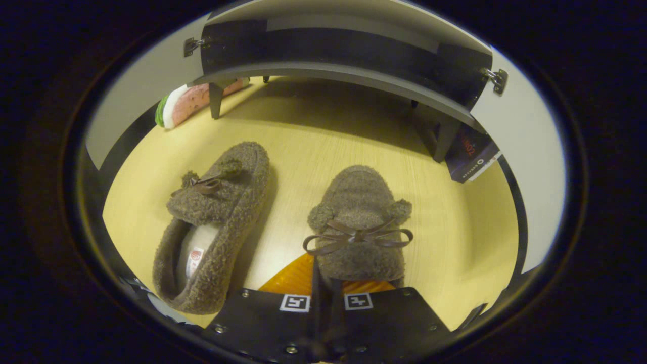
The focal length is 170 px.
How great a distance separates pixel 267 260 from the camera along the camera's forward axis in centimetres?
12.7

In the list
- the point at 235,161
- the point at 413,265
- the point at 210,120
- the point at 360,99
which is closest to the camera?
the point at 235,161

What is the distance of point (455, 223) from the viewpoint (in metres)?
0.164

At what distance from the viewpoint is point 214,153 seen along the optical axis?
0.629 feet

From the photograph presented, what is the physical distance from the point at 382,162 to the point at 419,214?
9.3 centimetres

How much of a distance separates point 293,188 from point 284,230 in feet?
0.174

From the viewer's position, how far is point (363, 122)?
26.5 centimetres

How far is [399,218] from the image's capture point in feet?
0.401

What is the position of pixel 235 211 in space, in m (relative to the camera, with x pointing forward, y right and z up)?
(0.106, -0.066, -0.022)

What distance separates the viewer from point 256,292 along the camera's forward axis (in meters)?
0.062

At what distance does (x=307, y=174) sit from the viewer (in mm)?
186

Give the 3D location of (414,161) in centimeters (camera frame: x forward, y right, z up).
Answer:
(22.1, 14.2, 4.2)

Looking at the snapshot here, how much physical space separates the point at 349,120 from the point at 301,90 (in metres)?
0.186

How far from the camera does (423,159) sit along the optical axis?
0.744ft

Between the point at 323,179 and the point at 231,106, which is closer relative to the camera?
the point at 323,179

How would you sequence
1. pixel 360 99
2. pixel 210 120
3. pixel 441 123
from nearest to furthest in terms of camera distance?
pixel 441 123 → pixel 210 120 → pixel 360 99

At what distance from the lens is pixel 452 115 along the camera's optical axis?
0.136 meters

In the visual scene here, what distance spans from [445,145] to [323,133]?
20.1 cm

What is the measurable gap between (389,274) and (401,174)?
154 mm

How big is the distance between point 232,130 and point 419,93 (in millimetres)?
279

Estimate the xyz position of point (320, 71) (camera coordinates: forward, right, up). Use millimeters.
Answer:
(140, -4, 147)

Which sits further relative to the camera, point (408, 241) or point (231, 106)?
point (231, 106)

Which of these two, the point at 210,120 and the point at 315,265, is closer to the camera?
the point at 315,265
